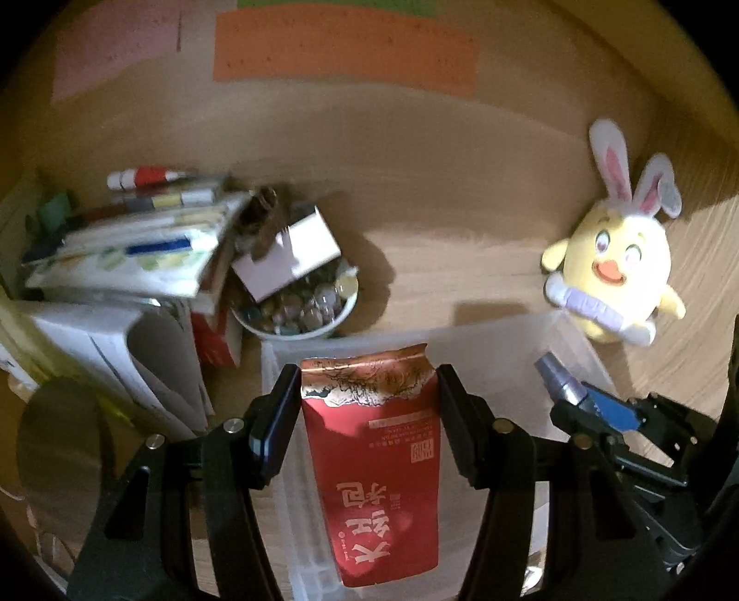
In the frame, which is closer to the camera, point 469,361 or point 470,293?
point 469,361

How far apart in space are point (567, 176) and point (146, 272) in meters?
0.41

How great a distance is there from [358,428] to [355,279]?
0.15 meters

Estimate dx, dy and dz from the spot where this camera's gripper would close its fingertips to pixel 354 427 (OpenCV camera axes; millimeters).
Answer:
(-5, 14, -30)

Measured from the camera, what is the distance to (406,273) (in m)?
0.33

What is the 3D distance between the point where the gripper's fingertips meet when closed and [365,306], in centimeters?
16.9

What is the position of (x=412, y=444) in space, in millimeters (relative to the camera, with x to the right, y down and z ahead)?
(18, 59, 103)

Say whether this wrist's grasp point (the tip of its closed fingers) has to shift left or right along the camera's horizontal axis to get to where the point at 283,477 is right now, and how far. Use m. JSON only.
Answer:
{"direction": "left", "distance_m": 0.041}

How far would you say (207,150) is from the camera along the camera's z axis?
179 mm

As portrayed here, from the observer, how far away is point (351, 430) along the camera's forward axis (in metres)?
0.10

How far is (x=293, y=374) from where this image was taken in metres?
0.11

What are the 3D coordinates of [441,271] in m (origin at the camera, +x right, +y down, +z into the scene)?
(0.087, -0.034, 0.334)

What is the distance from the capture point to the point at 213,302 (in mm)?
161

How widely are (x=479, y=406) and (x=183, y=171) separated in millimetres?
251

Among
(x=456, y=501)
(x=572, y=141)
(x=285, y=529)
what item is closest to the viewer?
(x=285, y=529)

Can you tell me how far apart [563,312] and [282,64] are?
12.35 inches

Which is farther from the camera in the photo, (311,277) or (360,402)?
(311,277)

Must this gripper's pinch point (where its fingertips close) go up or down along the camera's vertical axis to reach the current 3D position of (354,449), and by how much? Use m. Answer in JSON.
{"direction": "down", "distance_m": 0.024}

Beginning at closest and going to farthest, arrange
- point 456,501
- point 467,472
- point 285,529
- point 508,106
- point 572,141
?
point 467,472 < point 285,529 < point 456,501 < point 508,106 < point 572,141

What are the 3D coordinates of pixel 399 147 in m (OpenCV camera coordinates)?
(0.026, -0.129, 0.217)

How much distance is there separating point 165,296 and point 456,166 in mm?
253

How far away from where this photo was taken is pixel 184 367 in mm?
153

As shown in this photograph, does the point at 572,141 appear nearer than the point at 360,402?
No

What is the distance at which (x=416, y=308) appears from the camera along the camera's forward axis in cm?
30.5

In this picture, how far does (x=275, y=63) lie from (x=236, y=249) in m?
0.14

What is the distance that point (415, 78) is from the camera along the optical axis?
173 mm

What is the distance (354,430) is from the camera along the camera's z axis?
3.96 inches
